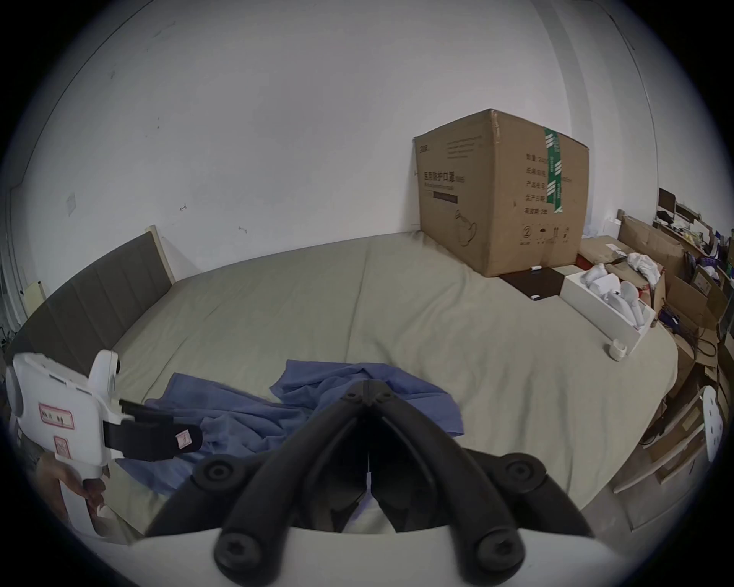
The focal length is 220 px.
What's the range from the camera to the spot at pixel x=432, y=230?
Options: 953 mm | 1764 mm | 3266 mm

953 mm

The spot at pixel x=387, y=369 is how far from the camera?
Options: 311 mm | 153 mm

311 mm

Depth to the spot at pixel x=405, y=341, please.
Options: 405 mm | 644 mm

405 mm

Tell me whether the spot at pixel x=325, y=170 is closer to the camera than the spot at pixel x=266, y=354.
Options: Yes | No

No

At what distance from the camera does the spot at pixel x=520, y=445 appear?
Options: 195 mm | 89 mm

195 mm

